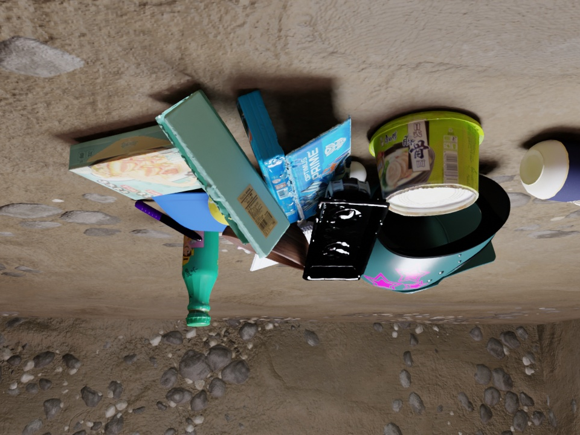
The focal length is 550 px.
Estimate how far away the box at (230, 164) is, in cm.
61.5
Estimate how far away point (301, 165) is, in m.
0.669
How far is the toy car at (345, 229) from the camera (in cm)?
77.4
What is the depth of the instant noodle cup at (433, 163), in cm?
71.9
